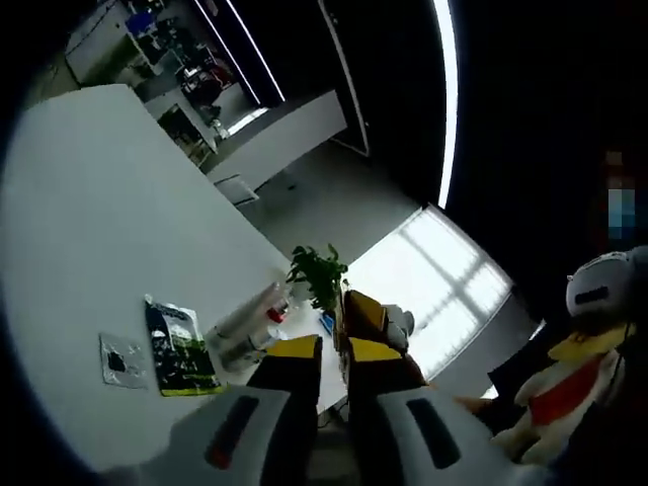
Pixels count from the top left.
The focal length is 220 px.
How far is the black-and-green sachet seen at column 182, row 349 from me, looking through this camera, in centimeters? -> Depth: 24cm.
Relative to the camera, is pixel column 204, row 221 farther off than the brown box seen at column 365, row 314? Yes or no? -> Yes.
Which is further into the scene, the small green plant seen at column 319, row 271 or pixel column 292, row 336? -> I'd go with the small green plant seen at column 319, row 271.
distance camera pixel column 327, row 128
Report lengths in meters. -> 3.00m or so.
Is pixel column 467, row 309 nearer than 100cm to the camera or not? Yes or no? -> No.
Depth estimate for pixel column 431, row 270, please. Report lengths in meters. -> Looks like 2.47m.
